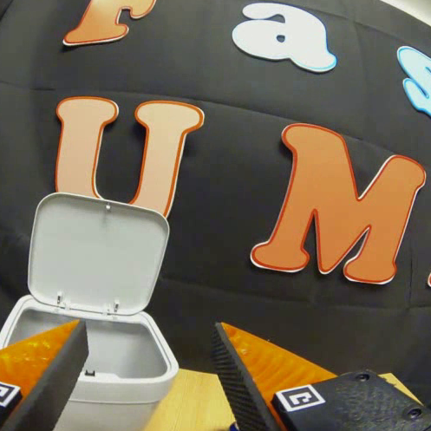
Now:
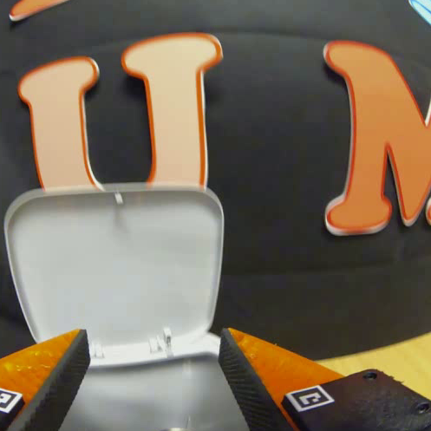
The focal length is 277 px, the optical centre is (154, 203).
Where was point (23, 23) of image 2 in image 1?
[72, 50]
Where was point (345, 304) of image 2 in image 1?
[258, 323]
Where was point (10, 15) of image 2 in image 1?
[64, 40]
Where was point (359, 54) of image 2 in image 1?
[314, 135]
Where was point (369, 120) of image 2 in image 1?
[306, 189]
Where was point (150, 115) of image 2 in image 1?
[144, 155]
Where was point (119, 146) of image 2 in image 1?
[118, 170]
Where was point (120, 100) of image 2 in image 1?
[127, 137]
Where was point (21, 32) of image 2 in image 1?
[68, 57]
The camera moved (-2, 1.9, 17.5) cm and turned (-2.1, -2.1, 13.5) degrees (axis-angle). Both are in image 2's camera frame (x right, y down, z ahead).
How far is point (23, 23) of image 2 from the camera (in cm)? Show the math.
Same point in image 1: (72, 50)
Lens distortion: too large to triangulate
Depth ≈ 44.9 cm
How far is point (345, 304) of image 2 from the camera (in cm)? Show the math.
Same point in image 1: (258, 323)
Lens distortion: too large to triangulate
Depth ≈ 38.7 cm
